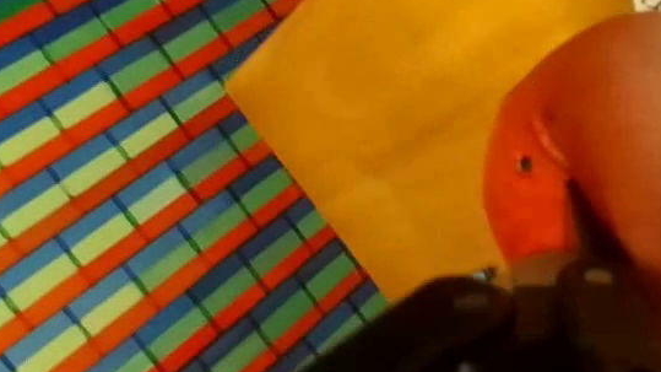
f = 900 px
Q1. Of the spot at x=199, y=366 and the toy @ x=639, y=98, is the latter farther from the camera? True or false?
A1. false

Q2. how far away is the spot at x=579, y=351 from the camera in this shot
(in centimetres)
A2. It's roughly 10 cm from the lens.

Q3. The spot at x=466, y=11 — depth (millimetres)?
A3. 258 mm.

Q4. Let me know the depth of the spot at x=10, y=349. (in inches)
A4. It's about 23 in away.

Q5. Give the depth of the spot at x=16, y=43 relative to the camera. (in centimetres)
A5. The camera is 61 cm from the spot at x=16, y=43.

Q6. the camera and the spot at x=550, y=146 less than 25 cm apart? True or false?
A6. true

